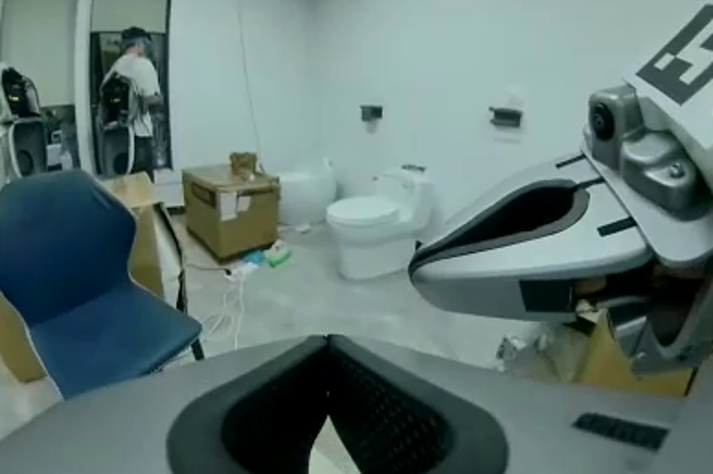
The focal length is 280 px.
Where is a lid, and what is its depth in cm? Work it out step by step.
Position in the image: (366, 210)
Edge pixels: (328, 211), (397, 211)
Size in the image = 397 - 328 = 69 px
True size ≈ 43.7 cm
Depth = focal length × true size / size in the image = 280 × 43.7 / 69 = 177.3 cm
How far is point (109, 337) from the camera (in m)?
0.586
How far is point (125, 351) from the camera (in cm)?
55.6
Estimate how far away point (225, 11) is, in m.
2.430
